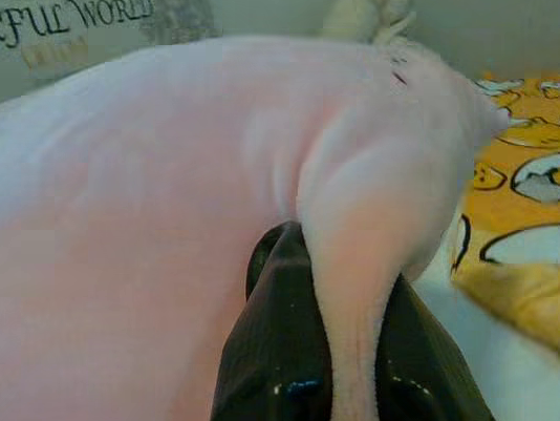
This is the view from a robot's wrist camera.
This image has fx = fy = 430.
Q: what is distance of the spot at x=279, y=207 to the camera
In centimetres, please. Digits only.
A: 11.4
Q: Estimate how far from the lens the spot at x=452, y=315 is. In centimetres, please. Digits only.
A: 37.9
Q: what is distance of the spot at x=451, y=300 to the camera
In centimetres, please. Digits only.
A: 39.7
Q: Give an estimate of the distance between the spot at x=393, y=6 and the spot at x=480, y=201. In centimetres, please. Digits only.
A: 73.3
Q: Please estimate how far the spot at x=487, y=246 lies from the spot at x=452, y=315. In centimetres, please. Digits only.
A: 11.9
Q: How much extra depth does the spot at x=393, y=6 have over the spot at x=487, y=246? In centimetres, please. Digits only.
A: 62.5
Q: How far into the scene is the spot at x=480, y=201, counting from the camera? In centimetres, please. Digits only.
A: 55.2
